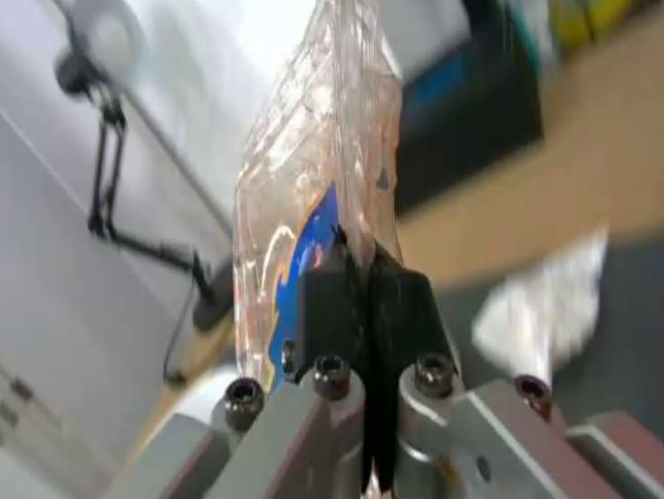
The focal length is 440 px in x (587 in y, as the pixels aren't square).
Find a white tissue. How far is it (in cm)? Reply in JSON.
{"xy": [536, 320], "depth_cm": 34.4}
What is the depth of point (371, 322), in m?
0.11
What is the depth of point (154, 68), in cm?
88.4
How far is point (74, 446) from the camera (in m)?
1.03
